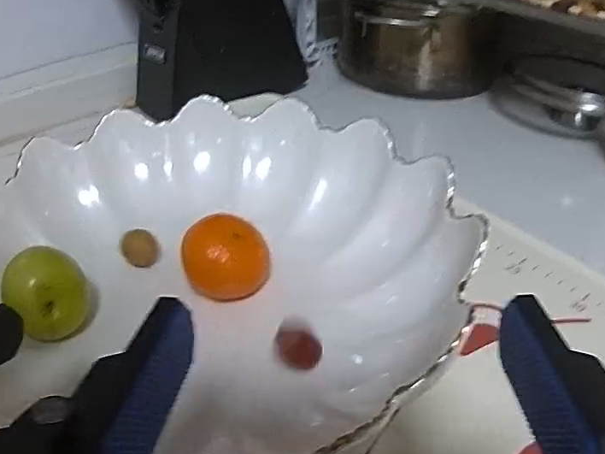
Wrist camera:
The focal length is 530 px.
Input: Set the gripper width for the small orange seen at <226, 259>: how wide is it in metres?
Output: 0.046 m
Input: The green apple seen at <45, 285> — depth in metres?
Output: 0.222 m
